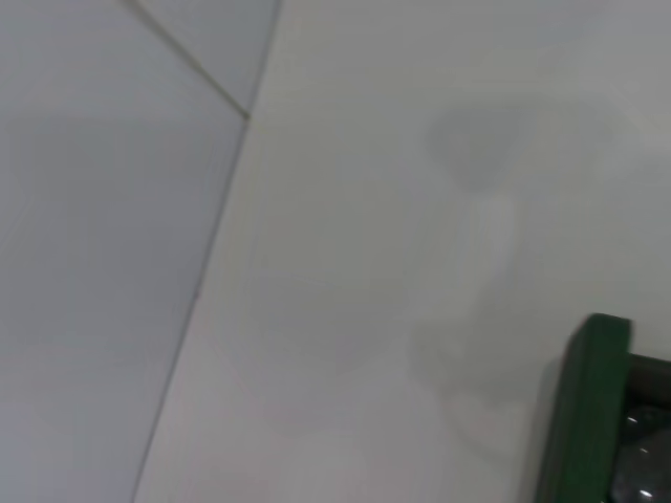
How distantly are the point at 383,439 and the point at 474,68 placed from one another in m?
0.23

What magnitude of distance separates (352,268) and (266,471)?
12.8cm

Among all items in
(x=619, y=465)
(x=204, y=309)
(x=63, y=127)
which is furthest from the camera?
(x=204, y=309)

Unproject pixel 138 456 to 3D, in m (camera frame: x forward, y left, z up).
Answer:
(0.418, 0.123, -0.131)

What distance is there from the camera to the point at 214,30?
0.45 metres

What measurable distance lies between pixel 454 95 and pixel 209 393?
24.4 cm

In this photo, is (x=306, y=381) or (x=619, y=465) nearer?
(x=619, y=465)

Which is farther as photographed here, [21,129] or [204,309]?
[204,309]

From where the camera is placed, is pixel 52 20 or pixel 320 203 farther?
pixel 320 203

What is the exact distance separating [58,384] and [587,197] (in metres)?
0.31

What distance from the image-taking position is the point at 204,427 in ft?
1.30

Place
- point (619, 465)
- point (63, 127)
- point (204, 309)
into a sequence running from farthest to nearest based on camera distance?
point (204, 309), point (63, 127), point (619, 465)

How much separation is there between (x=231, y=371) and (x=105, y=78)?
0.19m

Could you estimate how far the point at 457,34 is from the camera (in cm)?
41.9

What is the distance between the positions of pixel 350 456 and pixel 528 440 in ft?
0.31

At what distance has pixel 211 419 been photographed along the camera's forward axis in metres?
0.40

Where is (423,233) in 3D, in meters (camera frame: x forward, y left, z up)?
(0.380, -0.056, 0.013)

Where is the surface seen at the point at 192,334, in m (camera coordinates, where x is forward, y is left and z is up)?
(0.427, 0.091, -0.054)

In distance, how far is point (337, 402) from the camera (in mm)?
365

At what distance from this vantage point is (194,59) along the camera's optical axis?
438mm

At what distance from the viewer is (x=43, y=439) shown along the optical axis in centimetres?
35.5

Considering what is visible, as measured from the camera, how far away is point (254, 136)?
0.47m

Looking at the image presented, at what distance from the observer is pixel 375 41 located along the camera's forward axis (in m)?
0.45
